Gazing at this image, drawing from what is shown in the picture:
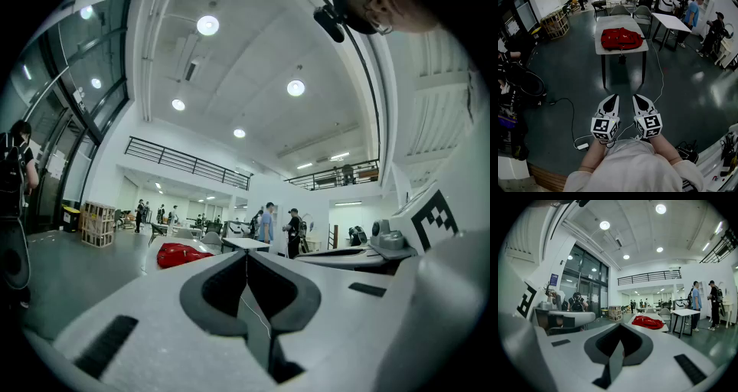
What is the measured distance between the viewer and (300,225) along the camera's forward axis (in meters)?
2.565

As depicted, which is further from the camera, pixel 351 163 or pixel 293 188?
pixel 351 163

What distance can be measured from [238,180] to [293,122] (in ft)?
12.561

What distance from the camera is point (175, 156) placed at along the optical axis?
14.351ft

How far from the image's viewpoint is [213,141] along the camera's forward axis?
214.01 inches

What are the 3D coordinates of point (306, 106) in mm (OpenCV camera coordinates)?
(2387, -3459, 3525)

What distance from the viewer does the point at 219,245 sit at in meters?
2.385

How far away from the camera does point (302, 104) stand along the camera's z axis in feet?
11.296

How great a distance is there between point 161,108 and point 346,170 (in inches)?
317.50

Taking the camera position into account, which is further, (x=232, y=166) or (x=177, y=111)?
(x=232, y=166)

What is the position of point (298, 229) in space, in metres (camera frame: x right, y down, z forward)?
(1.285, 0.824, 2.558)

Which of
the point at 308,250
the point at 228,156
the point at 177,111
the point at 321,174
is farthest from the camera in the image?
the point at 228,156

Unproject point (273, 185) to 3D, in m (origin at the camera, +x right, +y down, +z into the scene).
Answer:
(1.219, -0.427, 4.838)

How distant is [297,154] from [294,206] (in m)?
4.026

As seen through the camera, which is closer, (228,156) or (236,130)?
(236,130)

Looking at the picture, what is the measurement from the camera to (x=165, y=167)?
407.1 centimetres

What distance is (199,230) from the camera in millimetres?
4654

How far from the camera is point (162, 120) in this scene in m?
4.073

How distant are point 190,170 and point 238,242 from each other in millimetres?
4006

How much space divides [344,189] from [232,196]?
4.653 m

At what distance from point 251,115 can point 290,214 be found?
14.232 feet

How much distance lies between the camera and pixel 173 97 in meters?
3.121

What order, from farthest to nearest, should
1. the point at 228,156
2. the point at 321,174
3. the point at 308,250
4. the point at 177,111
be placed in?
the point at 228,156 → the point at 321,174 → the point at 177,111 → the point at 308,250
